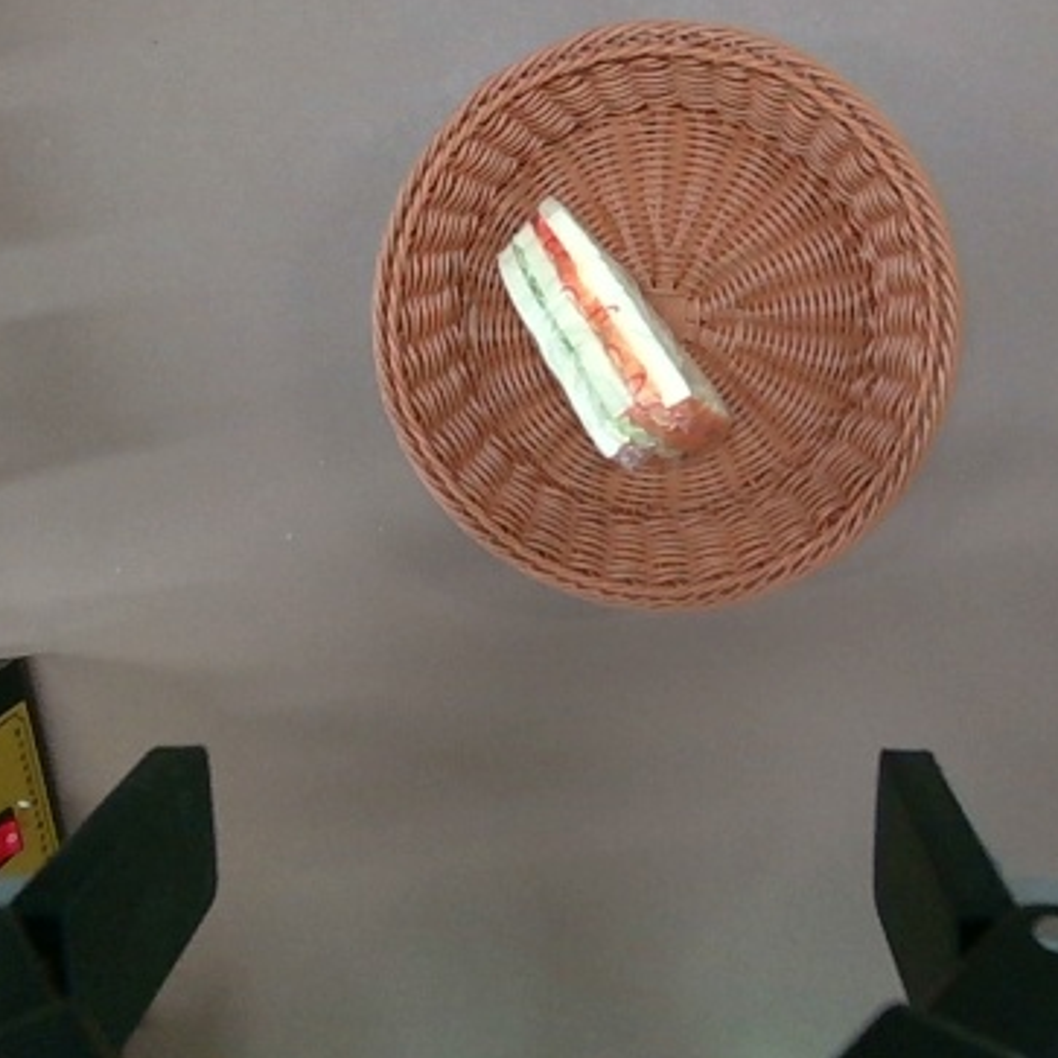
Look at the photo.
Q: The basket at (762,202) gets reached by a sideways scan starting at the image centre if the scan goes which way, left or right?
A: Right
Q: To set a cup down right next to the basket at (762,202), which side of the image should it go on, left or right?
A: Right
